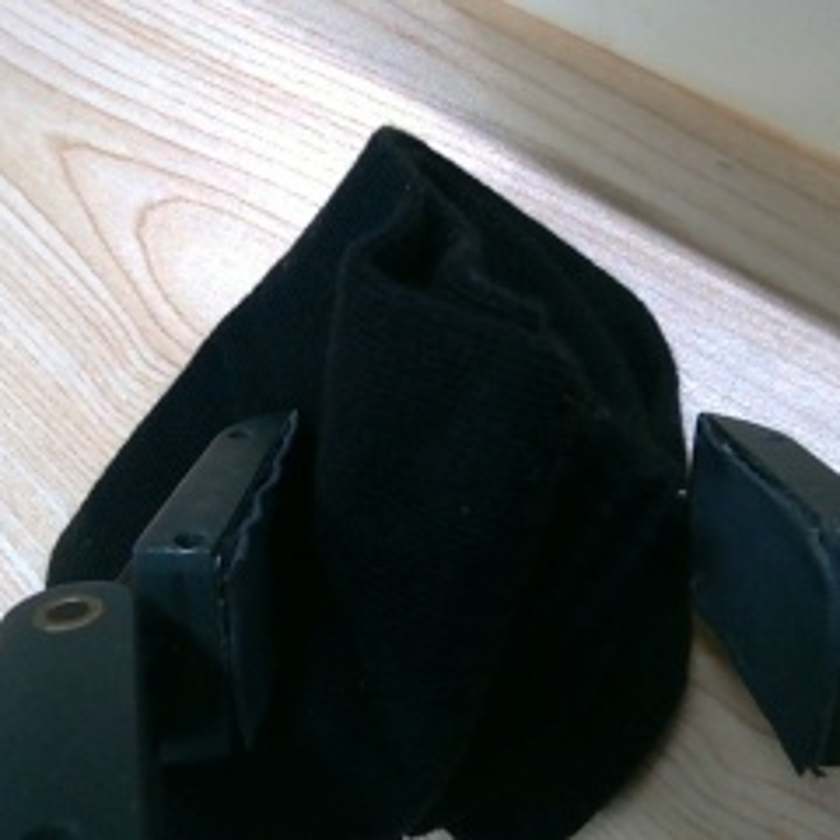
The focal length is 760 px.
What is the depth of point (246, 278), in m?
0.14
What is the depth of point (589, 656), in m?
0.09
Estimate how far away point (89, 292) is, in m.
0.15
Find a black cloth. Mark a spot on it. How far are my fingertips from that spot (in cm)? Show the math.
Where the fingertips would meet: pixel (492, 478), depth ~ 11.2 cm
Black cloth: pixel (481, 614), depth ~ 8.1 cm
Ahead = object depth - fingertip depth = 8.1 - 11.2 = -3.1 cm
Right of the fingertips ~ -0.4 cm
Down from the fingertips ~ 1.2 cm
Distance = sqrt(ahead**2 + right**2 + down**2) = sqrt((-3.1)**2 + (-0.4)**2 + 1.2**2) = 3.3 cm
